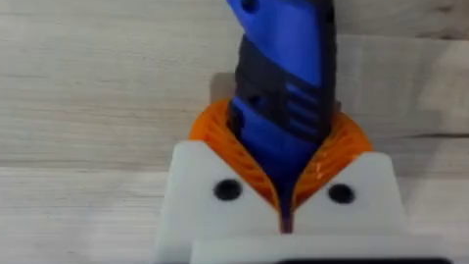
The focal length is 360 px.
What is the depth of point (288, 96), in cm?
16.6
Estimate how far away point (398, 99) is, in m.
0.210
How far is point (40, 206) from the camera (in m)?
0.225
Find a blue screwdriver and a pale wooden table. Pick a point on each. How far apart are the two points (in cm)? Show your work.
Blue screwdriver: pixel (282, 79), depth ≈ 16.4 cm
Pale wooden table: pixel (77, 48), depth ≈ 18.3 cm
Difference across the image ≈ 10.6 cm
Depth difference = 18.3 − 16.4 = 1.9 cm
Total distance = √(difference across the image² + depth difference²) = √(10.6² + 1.9²) = 10.8 cm
